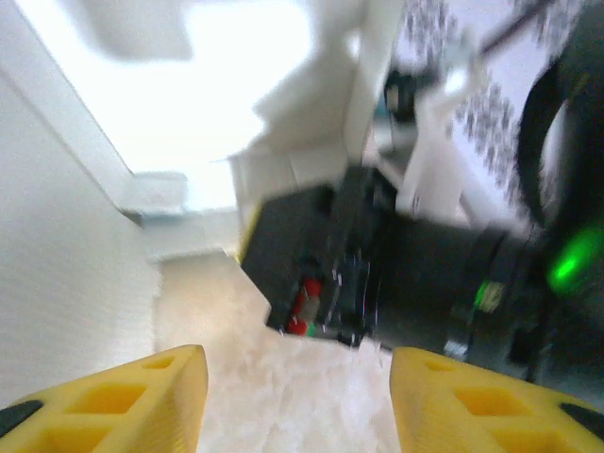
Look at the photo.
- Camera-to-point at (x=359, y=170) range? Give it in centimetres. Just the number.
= 13
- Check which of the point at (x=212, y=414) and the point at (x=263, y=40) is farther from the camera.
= point at (x=212, y=414)
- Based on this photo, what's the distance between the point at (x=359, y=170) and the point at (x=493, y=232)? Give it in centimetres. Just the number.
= 5
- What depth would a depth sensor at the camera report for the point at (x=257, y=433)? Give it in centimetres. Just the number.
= 21
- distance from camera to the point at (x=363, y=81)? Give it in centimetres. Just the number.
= 19
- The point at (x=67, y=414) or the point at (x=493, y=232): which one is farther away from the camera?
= point at (x=493, y=232)
